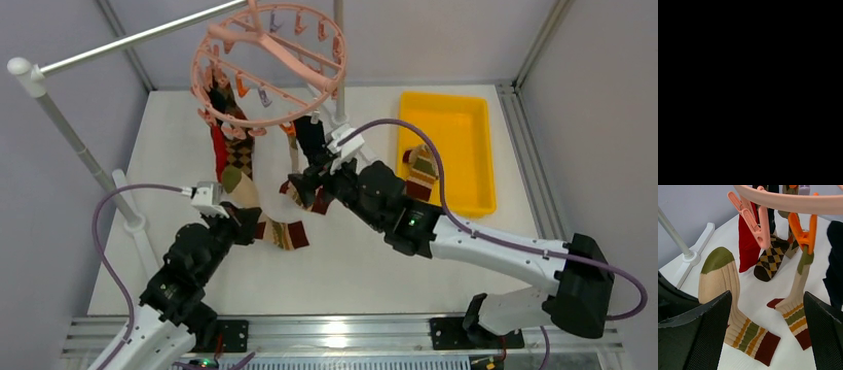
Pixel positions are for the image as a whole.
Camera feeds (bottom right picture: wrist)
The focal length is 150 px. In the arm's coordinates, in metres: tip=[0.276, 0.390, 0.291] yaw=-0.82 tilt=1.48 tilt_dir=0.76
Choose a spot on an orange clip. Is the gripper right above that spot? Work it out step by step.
Orange clip: pixel (802, 235)
Going straight down, the gripper lands at: (782, 347)
Error right in the picture ~ 0.043 m
Error up in the picture ~ 0.077 m
Picture right, in the arm's axes = (cos(yaw), sin(yaw)) = (cos(-0.82), sin(-0.82)) = (0.682, -0.731)
Picture up, in the arm's axes = (-sin(yaw), cos(yaw)) = (0.731, 0.682)
Move = error right * picture right + error up * picture up = 0.043 * (0.682, -0.731) + 0.077 * (0.731, 0.682) = (0.086, 0.021) m
New position = tip + move = (0.276, 0.390) + (0.086, 0.021) = (0.362, 0.411) m
Distance to move = sqrt(0.086**2 + 0.021**2) = 0.089 m
Lined up (within 0.02 m)? 0.089 >= 0.02, so no
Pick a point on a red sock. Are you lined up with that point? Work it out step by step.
Red sock: pixel (747, 243)
Going straight down, the gripper lands at: (782, 347)
Error right in the picture ~ -0.067 m
Error up in the picture ~ 0.206 m
Picture right, in the arm's axes = (cos(yaw), sin(yaw)) = (cos(-0.82), sin(-0.82)) = (0.682, -0.731)
Picture up, in the arm's axes = (-sin(yaw), cos(yaw)) = (0.731, 0.682)
Move = error right * picture right + error up * picture up = -0.067 * (0.682, -0.731) + 0.206 * (0.731, 0.682) = (0.105, 0.189) m
New position = tip + move = (0.276, 0.390) + (0.105, 0.189) = (0.381, 0.579) m
Distance to move = sqrt(0.105**2 + 0.189**2) = 0.216 m
Lined up (within 0.02 m)? 0.216 >= 0.02, so no
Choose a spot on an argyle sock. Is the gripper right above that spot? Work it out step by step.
Argyle sock: pixel (771, 260)
Going straight down, the gripper lands at: (782, 347)
Error right in the picture ~ -0.021 m
Error up in the picture ~ 0.245 m
Picture right, in the arm's axes = (cos(yaw), sin(yaw)) = (cos(-0.82), sin(-0.82)) = (0.682, -0.731)
Picture up, in the arm's axes = (-sin(yaw), cos(yaw)) = (0.731, 0.682)
Move = error right * picture right + error up * picture up = -0.021 * (0.682, -0.731) + 0.245 * (0.731, 0.682) = (0.165, 0.182) m
New position = tip + move = (0.276, 0.390) + (0.165, 0.182) = (0.441, 0.572) m
Distance to move = sqrt(0.165**2 + 0.182**2) = 0.246 m
Lined up (within 0.02 m)? 0.246 >= 0.02, so no
